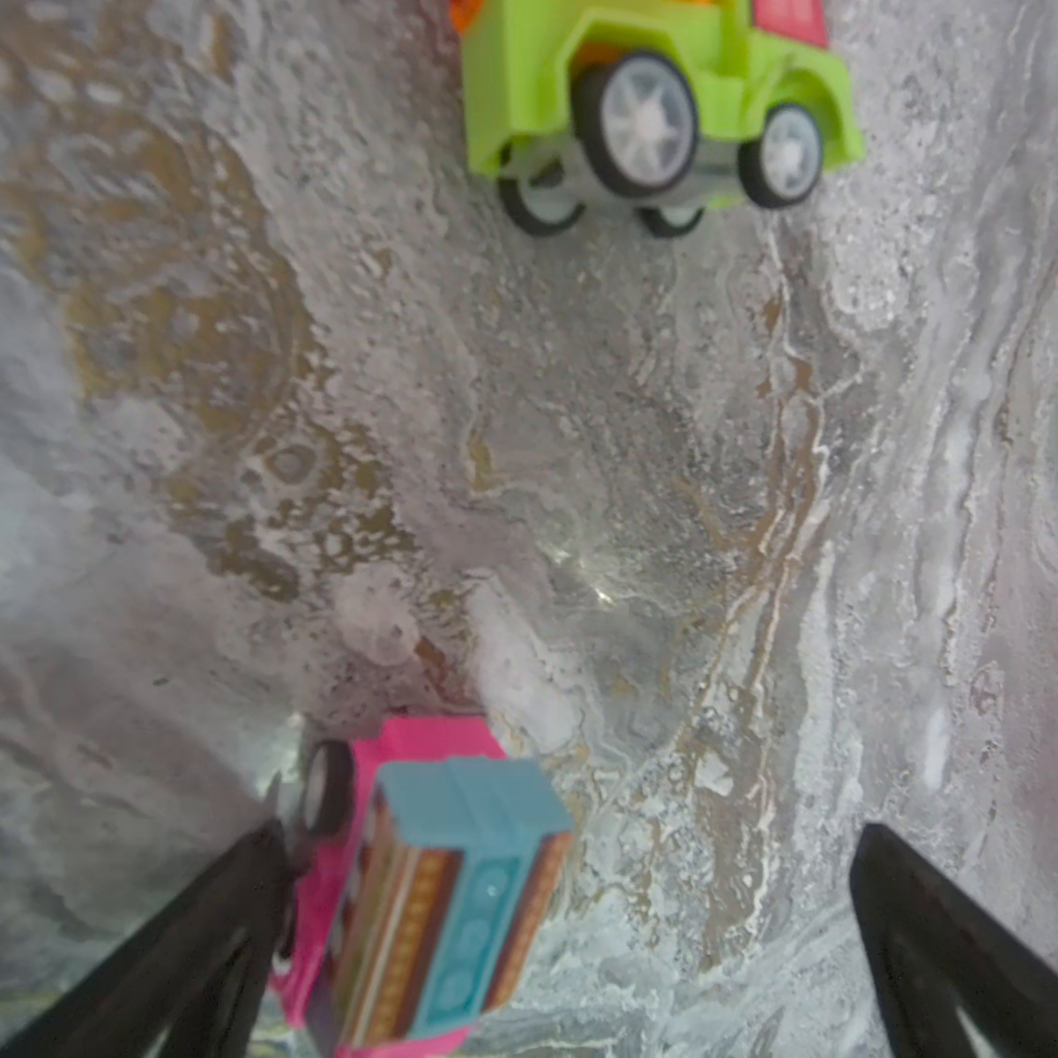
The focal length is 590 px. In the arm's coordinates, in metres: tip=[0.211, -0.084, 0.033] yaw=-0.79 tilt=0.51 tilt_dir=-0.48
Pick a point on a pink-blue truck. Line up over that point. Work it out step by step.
Pink-blue truck: at (433, 899)
Going straight down, the gripper lands at: (513, 763)
Gap right in the picture ≈ -0.023 m
Gap up in the picture ≈ 0.012 m (measured parallel to the ground, though from here the point appears below the landing spot)
Picture right, in the arm's axes = (cos(yaw), sin(yaw)) = (cos(-0.79), sin(-0.79)) = (0.704, -0.710)
Picture up, in the arm's axes = (-sin(yaw), cos(yaw)) = (0.710, 0.704)
Move = gap right × picture right + gap up × picture up = -0.023 × (0.704, -0.710) + 0.012 × (0.710, 0.704) = (-0.008, 0.025) m
New position = tip + move = (0.211, -0.084) + (-0.008, 0.025) = (0.203, -0.059) m
Distance to move = √((-0.008)² + 0.025²) = 0.026 m
Lined up before the move (within 0.02 m)? 0.026 ≥ 0.02, so no
